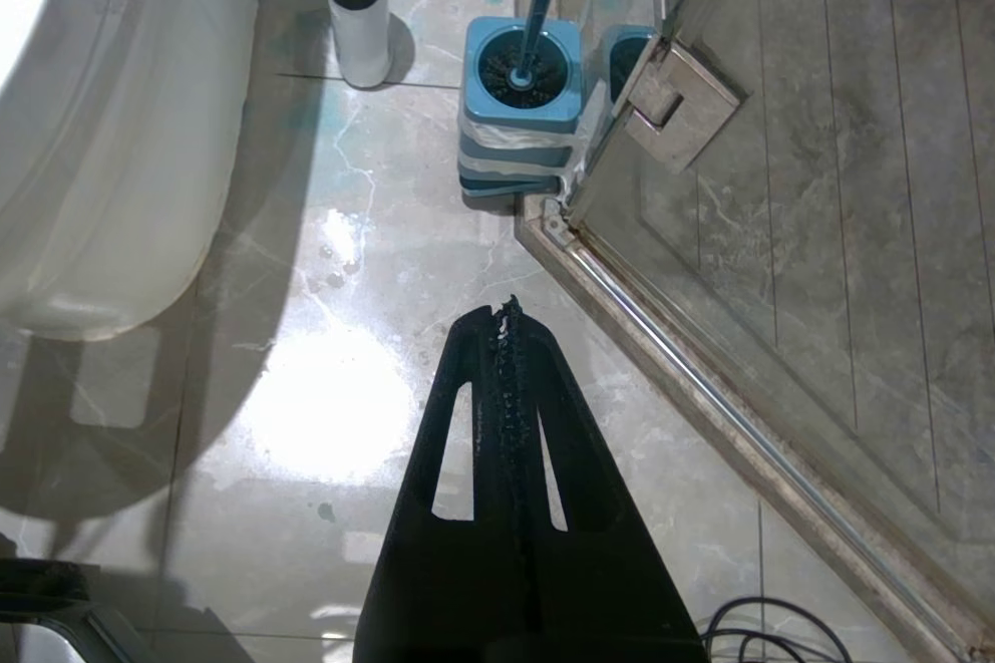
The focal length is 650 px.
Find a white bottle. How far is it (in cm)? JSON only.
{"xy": [363, 38], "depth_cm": 64.6}
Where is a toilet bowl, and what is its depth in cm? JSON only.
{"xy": [15, 126], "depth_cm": 26.3}
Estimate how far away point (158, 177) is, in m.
0.575
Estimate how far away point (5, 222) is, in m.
0.302
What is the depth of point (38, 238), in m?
0.357
